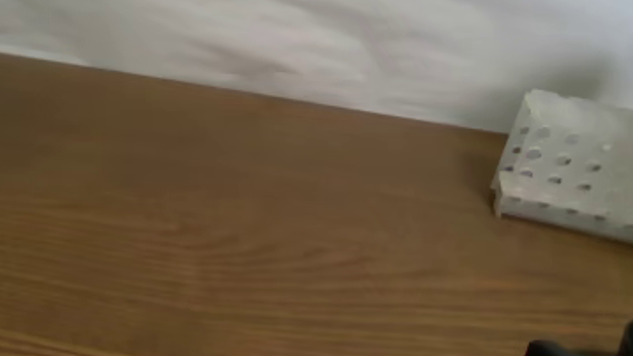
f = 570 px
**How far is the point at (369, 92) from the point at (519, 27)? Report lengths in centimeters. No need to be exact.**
16 cm

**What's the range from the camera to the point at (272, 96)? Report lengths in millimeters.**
630 mm

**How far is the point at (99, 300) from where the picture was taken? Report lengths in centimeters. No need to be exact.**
33 cm

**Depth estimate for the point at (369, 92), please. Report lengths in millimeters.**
629 mm

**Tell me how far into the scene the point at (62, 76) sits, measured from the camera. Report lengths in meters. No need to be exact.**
0.58 m

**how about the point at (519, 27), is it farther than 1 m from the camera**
No

